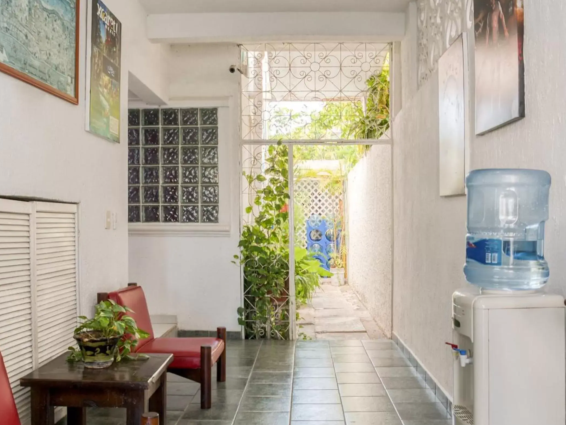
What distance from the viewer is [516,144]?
233 cm

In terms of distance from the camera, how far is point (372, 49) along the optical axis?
18.1 ft

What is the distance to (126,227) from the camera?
13.2 ft

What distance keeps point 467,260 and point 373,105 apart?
381cm

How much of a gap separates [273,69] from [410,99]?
6.26 feet

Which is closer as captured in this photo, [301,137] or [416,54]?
[416,54]

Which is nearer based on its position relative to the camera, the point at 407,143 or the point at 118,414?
the point at 118,414

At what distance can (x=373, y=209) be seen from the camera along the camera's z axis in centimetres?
662

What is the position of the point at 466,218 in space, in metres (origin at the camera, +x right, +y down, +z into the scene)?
(0.94, 0.03, 2.76)

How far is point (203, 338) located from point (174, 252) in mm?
1559

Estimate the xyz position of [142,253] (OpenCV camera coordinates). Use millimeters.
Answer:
(-1458, 419, 5524)

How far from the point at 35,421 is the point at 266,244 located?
3.29 metres

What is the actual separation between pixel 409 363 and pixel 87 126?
124 inches

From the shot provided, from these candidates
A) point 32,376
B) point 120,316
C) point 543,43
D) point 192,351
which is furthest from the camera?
point 192,351

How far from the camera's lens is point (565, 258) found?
1.89 metres

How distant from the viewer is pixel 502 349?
1720mm

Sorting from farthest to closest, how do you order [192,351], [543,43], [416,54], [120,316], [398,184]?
[398,184] → [416,54] → [192,351] → [120,316] → [543,43]

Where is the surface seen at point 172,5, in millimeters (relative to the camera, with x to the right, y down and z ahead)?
(-921, -1724, 4431)

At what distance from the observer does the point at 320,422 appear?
321 cm

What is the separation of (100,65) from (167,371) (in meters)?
2.12

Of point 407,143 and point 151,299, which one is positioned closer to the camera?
point 407,143

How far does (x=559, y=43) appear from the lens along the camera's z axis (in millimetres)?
1918

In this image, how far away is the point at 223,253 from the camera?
5.47 m
